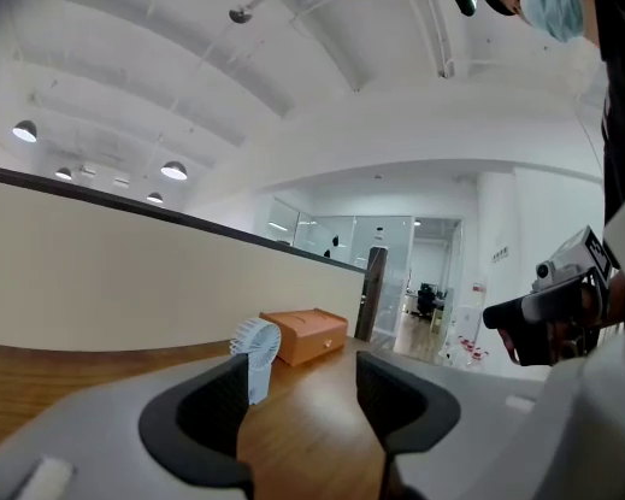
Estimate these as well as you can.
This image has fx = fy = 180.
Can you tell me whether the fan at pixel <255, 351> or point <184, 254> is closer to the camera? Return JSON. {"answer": "fan at pixel <255, 351>"}
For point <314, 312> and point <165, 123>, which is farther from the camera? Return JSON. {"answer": "point <165, 123>"}
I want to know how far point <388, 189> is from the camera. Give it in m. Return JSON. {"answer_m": 3.62}
